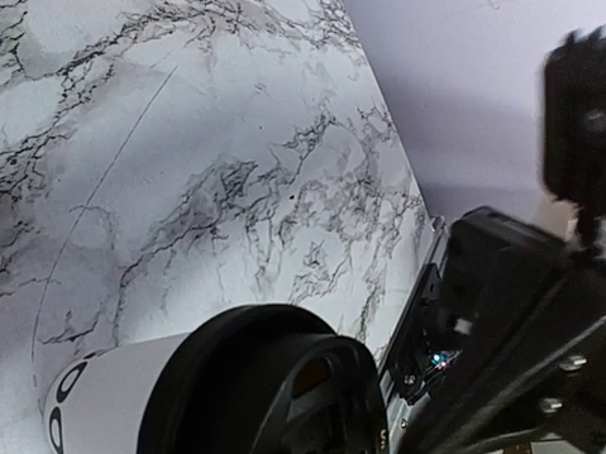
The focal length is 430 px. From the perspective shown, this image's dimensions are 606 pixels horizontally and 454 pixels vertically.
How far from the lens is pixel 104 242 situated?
18.9 cm

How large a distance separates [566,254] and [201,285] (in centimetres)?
18.2

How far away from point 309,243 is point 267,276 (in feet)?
0.190

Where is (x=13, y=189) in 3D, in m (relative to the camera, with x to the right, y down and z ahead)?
(-0.125, -0.017, 0.155)

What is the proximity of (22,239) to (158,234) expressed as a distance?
0.247ft

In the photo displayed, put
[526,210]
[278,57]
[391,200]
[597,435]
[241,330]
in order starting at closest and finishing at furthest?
[241,330] → [597,435] → [278,57] → [391,200] → [526,210]

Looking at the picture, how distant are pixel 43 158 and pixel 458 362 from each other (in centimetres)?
18.7

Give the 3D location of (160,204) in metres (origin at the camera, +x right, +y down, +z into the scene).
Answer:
(-0.077, -0.013, 0.221)

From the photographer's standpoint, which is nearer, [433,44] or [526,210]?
[433,44]

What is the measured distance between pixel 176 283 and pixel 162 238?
25 mm

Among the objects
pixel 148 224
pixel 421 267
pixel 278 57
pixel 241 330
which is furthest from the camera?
pixel 421 267

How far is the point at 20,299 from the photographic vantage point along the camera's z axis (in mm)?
149

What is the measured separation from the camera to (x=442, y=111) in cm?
56.9

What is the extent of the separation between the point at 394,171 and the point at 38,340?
427 mm

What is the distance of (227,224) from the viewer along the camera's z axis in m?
0.259

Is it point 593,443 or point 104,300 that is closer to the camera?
point 593,443

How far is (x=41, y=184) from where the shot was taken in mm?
166

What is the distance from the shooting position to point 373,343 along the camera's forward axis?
14.86 inches

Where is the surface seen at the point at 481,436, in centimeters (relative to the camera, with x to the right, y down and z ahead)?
(6.0, 7.0, 12.3)

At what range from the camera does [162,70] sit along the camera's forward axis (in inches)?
9.36

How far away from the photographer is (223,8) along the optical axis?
0.296m

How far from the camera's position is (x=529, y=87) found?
502 millimetres

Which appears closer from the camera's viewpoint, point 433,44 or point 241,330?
point 241,330
